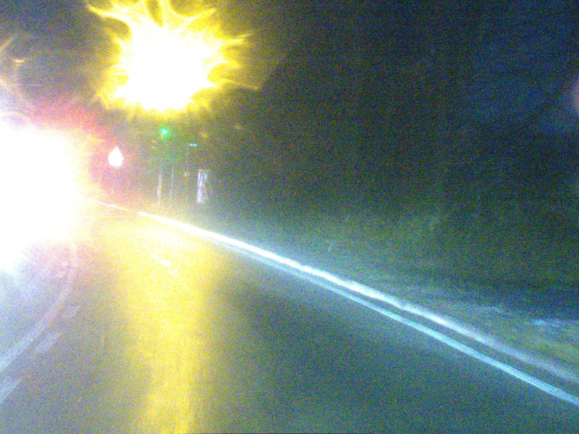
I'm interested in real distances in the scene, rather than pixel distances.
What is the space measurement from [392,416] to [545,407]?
4.07 ft

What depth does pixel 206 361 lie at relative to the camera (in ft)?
36.0

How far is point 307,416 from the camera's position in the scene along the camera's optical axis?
8334mm

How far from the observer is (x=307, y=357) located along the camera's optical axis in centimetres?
1134

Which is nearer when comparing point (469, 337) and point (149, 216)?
point (469, 337)

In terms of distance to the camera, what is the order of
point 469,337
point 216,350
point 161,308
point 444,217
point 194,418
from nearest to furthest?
point 194,418, point 216,350, point 469,337, point 161,308, point 444,217

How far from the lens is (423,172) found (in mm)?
26072

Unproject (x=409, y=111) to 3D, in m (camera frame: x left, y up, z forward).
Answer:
(-2.61, 2.28, 26.99)

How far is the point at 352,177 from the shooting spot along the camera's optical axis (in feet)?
89.7

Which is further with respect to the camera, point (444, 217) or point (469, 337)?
point (444, 217)

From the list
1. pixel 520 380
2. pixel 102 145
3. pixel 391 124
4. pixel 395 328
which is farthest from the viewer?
pixel 102 145

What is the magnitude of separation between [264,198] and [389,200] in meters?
8.72

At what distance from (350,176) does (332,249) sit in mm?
1741

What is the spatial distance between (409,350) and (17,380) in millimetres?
3904

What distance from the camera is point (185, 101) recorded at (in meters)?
71.2

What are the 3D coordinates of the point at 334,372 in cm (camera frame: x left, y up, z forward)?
(-38, -128, 1031)

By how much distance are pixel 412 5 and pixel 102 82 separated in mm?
50070

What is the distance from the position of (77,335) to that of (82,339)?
19.0 inches

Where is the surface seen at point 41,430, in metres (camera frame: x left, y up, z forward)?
(1.57, -1.34, 7.80)

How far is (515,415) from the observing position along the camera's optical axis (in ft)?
27.5

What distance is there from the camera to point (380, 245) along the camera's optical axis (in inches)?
1027

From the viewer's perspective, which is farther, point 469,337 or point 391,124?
point 391,124

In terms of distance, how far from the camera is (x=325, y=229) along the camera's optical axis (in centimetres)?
3024
